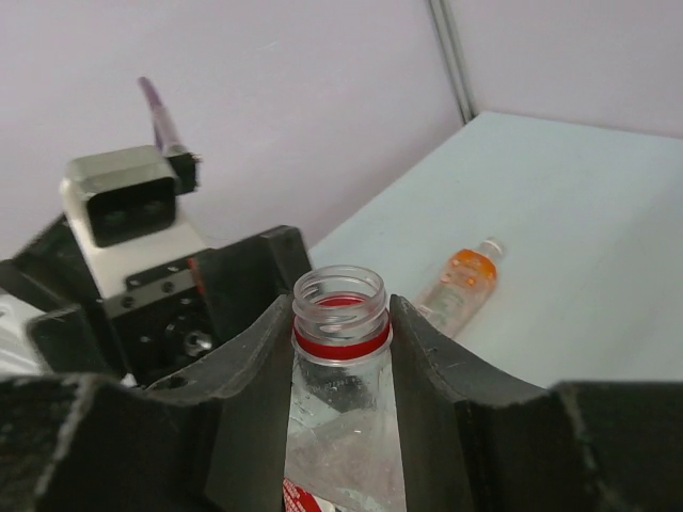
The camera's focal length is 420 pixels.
[INFO] closer to camera (the spot at pixel (x=327, y=319) vs the spot at pixel (x=645, y=141)): The spot at pixel (x=327, y=319)
[INFO] distance from camera to the spot at pixel (x=465, y=374): 3 inches
[INFO] depth at the spot at pixel (x=419, y=178): 32 inches
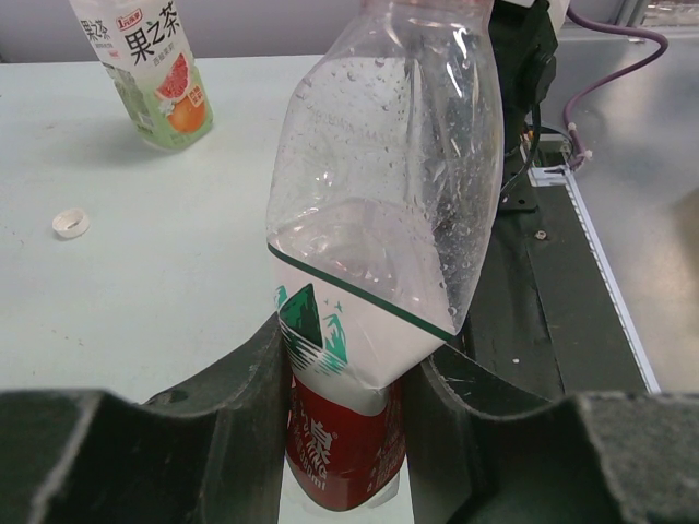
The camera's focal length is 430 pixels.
[INFO] closer to camera (the spot at pixel (x=131, y=238) vs the spot at pixel (x=439, y=384)): The spot at pixel (x=439, y=384)
[INFO] distance from camera to the spot at pixel (x=369, y=245): 4 inches
[INFO] depth at the spot at pixel (x=165, y=319): 14 inches
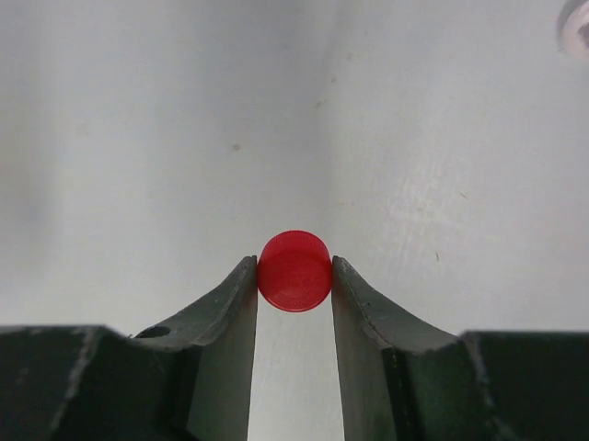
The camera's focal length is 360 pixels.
[INFO] closer to camera (the spot at pixel (x=33, y=80) vs the spot at pixel (x=568, y=118)): The spot at pixel (x=568, y=118)
[INFO] distance from camera to the spot at pixel (x=316, y=263): 5 inches
[INFO] depth at the spot at pixel (x=96, y=198): 10 inches
